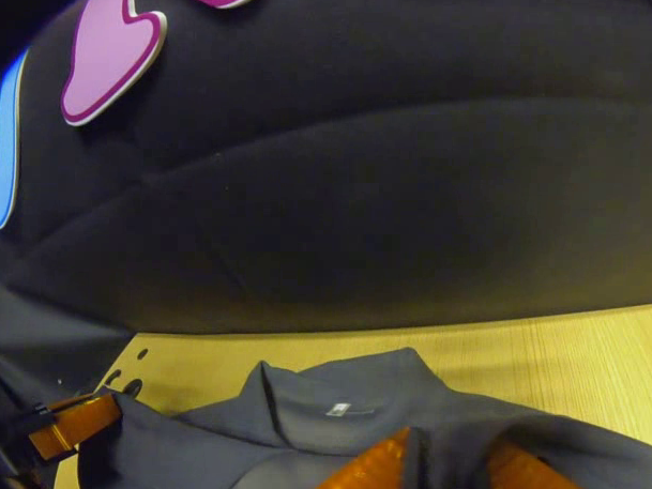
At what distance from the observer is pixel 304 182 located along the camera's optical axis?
205mm

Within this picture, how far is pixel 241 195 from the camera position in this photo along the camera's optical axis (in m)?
0.224

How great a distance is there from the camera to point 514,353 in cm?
25.6

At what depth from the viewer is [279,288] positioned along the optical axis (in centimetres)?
30.6

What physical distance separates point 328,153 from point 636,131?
17.0 cm

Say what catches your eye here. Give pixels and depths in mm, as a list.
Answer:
- garment [327,417]: 263 mm

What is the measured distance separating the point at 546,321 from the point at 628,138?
223mm

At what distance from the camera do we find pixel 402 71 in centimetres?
14.0

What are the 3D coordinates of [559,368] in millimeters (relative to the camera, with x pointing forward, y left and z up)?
(219, -190, -117)

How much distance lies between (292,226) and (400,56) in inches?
5.58

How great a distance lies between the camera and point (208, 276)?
0.318 m

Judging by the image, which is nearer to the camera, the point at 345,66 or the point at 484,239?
the point at 345,66

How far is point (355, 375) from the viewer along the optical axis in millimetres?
292

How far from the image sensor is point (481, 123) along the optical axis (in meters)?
0.148

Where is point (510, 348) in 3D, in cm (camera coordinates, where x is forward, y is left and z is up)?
(26.4, -16.3, -10.7)

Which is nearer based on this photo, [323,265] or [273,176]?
[273,176]

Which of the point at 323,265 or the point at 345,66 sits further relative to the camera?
the point at 323,265

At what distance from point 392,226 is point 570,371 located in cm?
20.2
